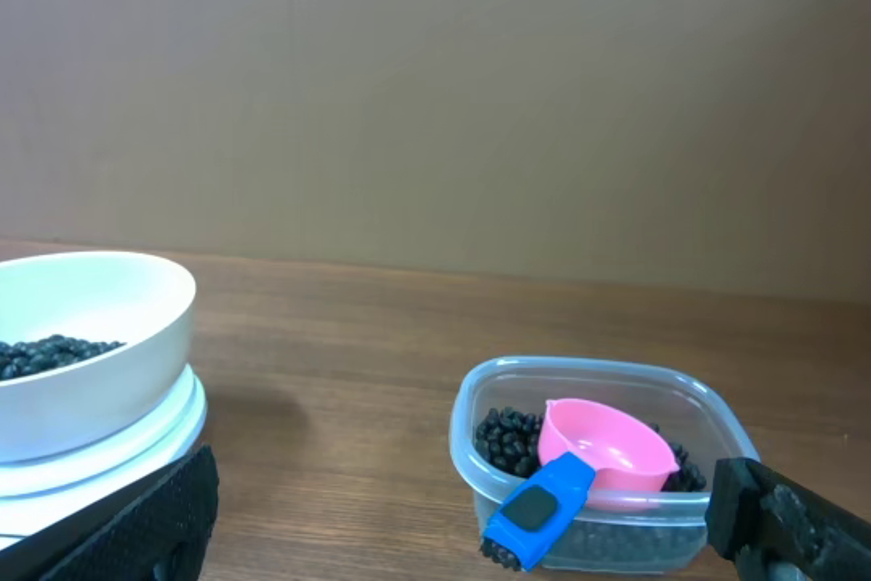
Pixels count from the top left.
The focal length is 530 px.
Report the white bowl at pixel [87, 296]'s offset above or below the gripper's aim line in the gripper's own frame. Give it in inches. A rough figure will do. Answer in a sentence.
The gripper's vertical error to the white bowl at pixel [87, 296], expressed in its own frame, is 3 inches down.
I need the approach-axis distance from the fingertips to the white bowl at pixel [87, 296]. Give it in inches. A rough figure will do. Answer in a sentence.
The white bowl at pixel [87, 296] lies ahead of the gripper tips, along the gripper axis, by 10 inches.
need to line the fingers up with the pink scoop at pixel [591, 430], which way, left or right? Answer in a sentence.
The pink scoop at pixel [591, 430] is positioned to the gripper's right.
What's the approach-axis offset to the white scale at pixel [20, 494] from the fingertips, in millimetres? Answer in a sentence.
The forward offset of the white scale at pixel [20, 494] from the gripper's fingertips along the tool axis is 127 millimetres.
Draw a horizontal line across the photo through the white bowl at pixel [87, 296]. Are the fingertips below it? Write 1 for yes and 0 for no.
1.
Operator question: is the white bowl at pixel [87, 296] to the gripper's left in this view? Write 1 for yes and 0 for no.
1
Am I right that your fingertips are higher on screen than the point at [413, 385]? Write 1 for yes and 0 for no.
0.
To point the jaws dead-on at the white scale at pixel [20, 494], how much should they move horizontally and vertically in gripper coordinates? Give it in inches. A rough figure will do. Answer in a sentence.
To center the white scale at pixel [20, 494] on the tool axis, the gripper moves 9 inches to the left and 5 inches down.
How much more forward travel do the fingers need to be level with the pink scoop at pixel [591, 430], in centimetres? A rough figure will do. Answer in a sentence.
In the pointing direction, the distance still to close between the jaws and the pink scoop at pixel [591, 430] is 18 centimetres.
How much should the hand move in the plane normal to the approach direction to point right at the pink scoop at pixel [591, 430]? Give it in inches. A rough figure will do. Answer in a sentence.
In gripper coordinates, pointing the fingers straight at the pink scoop at pixel [591, 430] calls for a shift of 3 inches to the right and 5 inches down.
